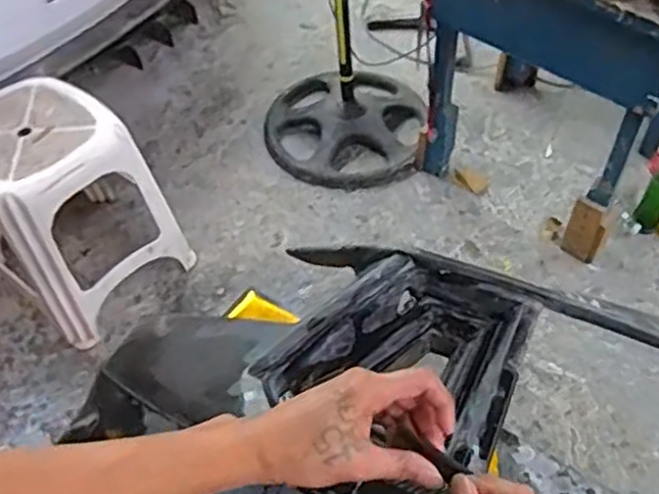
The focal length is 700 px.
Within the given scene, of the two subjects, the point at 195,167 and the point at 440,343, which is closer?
the point at 440,343

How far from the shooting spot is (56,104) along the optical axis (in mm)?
1547

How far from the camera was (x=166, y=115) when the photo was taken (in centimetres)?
227.7

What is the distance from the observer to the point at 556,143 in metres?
2.08

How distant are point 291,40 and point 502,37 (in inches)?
42.22

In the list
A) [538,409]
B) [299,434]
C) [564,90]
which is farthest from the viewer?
[564,90]

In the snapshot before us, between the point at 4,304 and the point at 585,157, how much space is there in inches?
62.95

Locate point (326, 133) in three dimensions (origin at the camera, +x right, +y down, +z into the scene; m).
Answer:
(-0.002, -0.328, 2.084)

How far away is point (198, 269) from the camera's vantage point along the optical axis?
185.8 centimetres

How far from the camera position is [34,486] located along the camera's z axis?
0.40m

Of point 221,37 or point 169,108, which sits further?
point 221,37

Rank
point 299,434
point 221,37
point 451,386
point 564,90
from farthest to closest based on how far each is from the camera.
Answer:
point 221,37 → point 564,90 → point 451,386 → point 299,434

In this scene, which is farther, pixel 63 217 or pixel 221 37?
pixel 221 37

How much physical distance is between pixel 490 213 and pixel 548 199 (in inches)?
6.71

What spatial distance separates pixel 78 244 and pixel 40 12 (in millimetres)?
558

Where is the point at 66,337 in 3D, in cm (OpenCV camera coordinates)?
(-58.8, 20.9, 169.1)

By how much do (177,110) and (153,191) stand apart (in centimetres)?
73.0

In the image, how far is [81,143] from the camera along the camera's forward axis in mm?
1494

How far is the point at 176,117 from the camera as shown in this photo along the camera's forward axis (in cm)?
227.8

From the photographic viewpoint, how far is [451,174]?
2.02 meters

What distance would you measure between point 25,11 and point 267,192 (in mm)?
700

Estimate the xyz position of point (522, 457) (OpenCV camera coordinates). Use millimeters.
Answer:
(224, 246, 782)

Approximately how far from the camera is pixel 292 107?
7.117 ft
